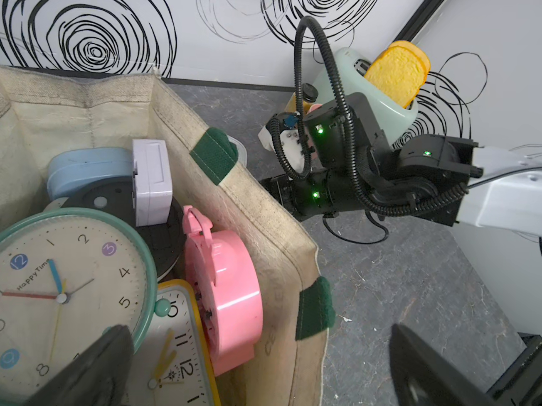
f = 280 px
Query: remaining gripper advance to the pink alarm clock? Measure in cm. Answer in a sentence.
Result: Moving straight along its axis, the tool tip reaches the level of the pink alarm clock after 9.9cm.
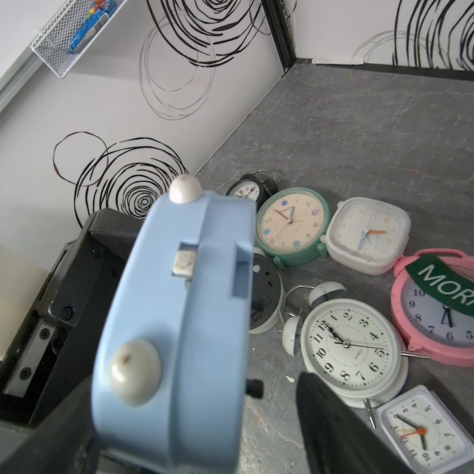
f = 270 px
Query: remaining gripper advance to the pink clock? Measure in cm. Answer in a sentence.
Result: Moving straight along its axis, the tool tip reaches the level of the pink clock after 15.3cm.
